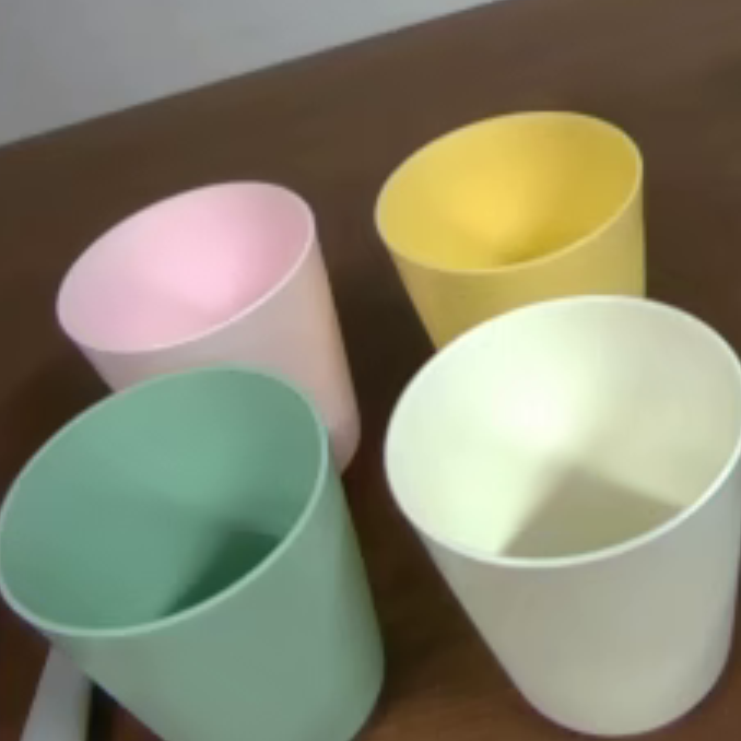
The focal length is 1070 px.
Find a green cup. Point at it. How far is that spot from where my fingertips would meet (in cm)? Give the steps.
Where the fingertips would meet: pixel (487, 661), depth: about 9.5 cm
Green cup: pixel (181, 572), depth: about 29.1 cm
Ahead = object depth - fingertip depth = 29.1 - 9.5 = 19.6 cm
Right of the fingertips: about -8.6 cm
Down from the fingertips: about 4.5 cm
Distance = sqrt(ahead^2 + right^2 + down^2) = sqrt(19.6^2 + (-8.6)^2 + 4.5^2) = 21.9 cm
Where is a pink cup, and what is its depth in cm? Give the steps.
Location: (198, 286)
Edge pixels: (88, 250), (339, 337)
Size in pixels = sqrt((339 - 88)^2 + (337 - 250)^2) = 266 px
Real size: about 8.0 cm
Distance = focal length * real size / size in pixels = 1070 * 8.0 / 266 = 32.2 cm
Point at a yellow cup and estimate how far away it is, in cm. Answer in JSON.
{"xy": [509, 204], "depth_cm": 33.7}
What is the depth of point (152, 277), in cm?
33.1
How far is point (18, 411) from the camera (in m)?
0.410
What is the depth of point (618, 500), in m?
0.277
